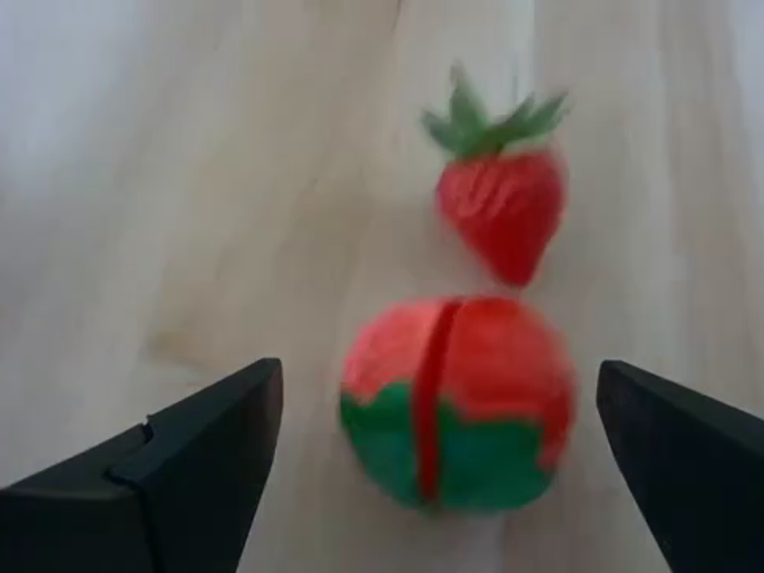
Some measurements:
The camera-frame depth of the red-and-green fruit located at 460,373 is eighty-seven millimetres.
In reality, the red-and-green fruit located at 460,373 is forty-two millimetres wide.
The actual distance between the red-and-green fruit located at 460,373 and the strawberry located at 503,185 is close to forty-eight millimetres.
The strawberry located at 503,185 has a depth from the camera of one hundred fifteen millimetres.
